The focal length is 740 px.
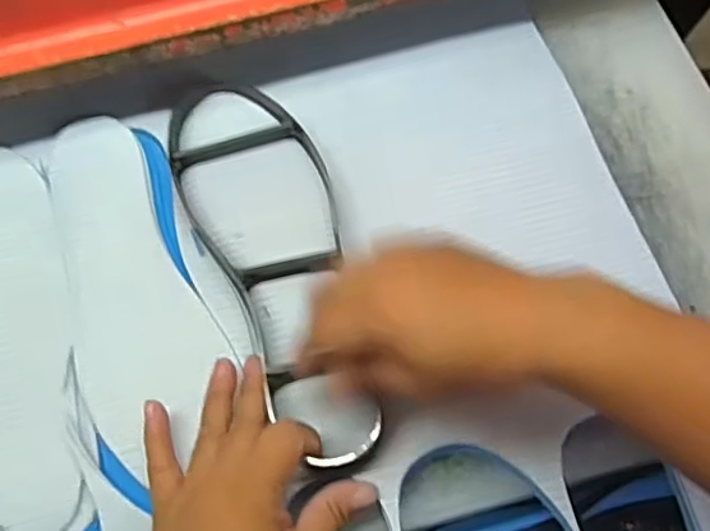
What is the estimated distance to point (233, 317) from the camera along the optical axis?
1.497 ft

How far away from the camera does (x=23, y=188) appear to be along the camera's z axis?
48.9 centimetres

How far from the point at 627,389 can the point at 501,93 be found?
0.876 feet

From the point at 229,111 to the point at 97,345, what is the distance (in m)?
0.180

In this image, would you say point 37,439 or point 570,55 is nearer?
point 37,439

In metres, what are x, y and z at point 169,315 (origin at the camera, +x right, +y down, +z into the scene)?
(-0.116, 0.031, 0.459)

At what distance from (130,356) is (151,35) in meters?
0.199

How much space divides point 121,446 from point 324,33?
0.313 metres

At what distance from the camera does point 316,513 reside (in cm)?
38.4

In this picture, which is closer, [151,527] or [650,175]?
[151,527]

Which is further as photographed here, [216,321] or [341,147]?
[341,147]

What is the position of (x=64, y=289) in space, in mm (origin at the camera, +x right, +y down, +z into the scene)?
(-183, 15, 464)

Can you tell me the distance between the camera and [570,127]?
504 mm

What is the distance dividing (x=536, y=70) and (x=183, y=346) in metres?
0.305

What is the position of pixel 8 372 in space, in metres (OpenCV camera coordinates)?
(-0.207, 0.064, 0.440)

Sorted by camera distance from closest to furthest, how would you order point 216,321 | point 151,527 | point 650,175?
point 151,527, point 216,321, point 650,175

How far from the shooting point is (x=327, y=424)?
41.4cm

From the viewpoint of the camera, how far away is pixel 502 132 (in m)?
0.523

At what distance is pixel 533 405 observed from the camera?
0.422m

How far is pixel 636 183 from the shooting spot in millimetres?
500

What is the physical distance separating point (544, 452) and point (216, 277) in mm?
224

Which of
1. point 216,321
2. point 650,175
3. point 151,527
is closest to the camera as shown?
point 151,527

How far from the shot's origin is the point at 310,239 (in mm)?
461
